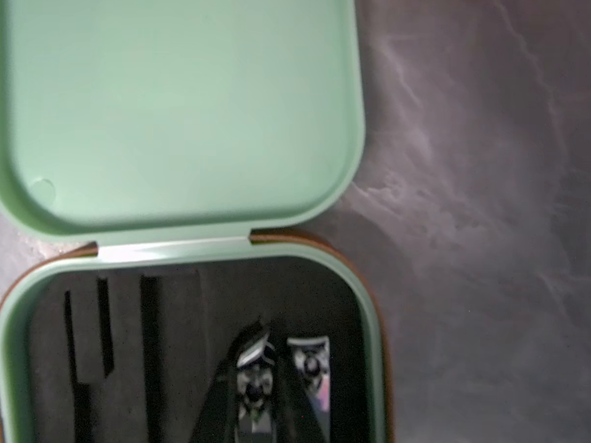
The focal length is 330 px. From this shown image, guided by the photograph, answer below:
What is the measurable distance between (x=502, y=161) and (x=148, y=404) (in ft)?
0.433

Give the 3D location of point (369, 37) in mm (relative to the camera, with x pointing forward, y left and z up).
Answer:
(104, -22, 53)

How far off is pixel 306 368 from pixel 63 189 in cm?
9.1

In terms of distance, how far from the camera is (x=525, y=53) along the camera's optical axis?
4.40 inches

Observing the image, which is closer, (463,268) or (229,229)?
(229,229)

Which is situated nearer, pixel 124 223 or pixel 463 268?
pixel 124 223

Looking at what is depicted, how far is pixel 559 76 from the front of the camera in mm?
114

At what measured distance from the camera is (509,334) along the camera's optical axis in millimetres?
123

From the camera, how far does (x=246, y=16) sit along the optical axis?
0.095 meters

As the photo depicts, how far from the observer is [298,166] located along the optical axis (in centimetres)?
10.3

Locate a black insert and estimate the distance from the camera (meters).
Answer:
(117, 362), 0.099 meters

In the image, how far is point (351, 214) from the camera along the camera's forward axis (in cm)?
11.0

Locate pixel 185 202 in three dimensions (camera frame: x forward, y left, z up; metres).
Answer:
(0.098, 0.034, 0.006)

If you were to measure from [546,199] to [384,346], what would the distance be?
6.7 centimetres

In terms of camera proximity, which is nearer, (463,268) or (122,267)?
(122,267)

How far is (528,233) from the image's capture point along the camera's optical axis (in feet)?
0.391

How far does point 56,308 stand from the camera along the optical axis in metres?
0.095

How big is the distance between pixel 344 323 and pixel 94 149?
0.092 m
